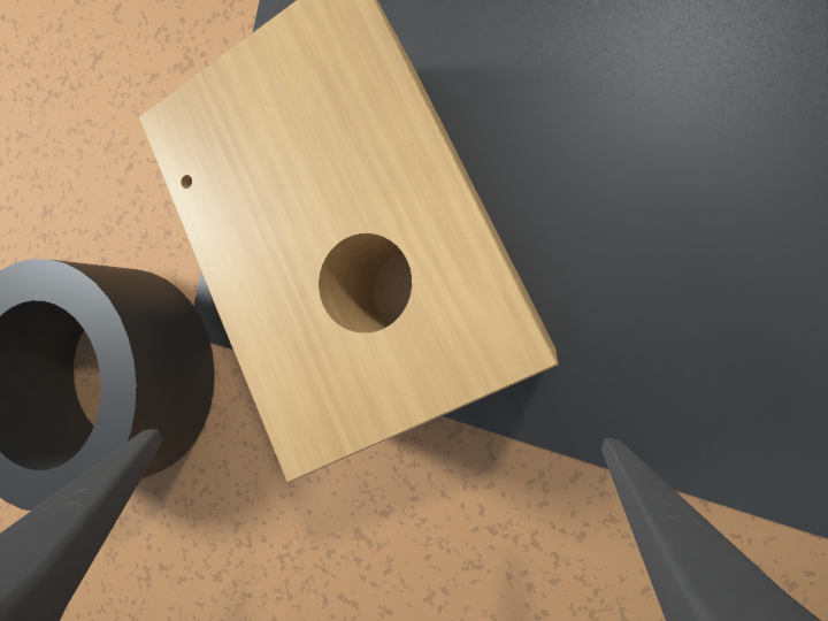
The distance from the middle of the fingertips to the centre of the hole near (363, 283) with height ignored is 43 millimetres.
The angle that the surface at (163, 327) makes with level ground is 90 degrees.
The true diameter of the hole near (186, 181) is 5 millimetres.
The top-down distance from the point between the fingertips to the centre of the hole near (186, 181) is 112 millimetres.
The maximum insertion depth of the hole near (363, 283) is 48 millimetres.
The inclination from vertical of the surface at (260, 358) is 90 degrees.
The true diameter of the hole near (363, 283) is 31 millimetres.
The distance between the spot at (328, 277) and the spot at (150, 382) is 106 millimetres.
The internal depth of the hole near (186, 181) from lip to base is 4 millimetres.
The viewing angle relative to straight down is 16 degrees.
